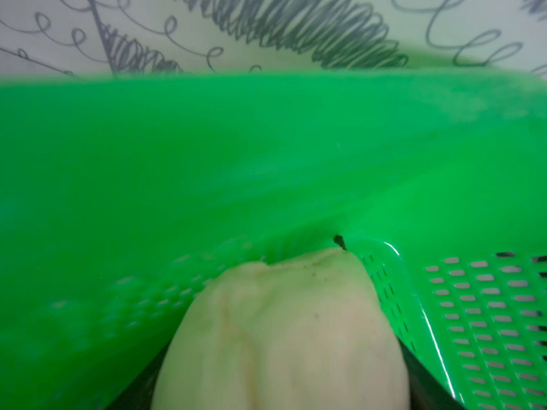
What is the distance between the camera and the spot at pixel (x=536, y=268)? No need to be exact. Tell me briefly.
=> The spot at pixel (x=536, y=268) sits about 10 centimeters away.
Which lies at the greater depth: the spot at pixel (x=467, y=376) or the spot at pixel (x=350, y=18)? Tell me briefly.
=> The spot at pixel (x=467, y=376) is the farther one.
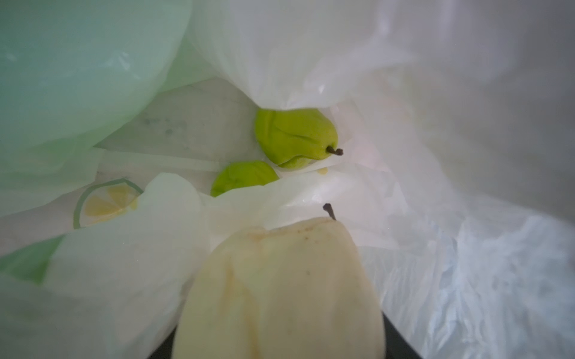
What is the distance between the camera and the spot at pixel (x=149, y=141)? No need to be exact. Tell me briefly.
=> The spot at pixel (x=149, y=141) sits about 18 centimeters away.
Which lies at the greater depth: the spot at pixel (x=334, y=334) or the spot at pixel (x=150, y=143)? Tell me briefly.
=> The spot at pixel (x=150, y=143) is the farther one.
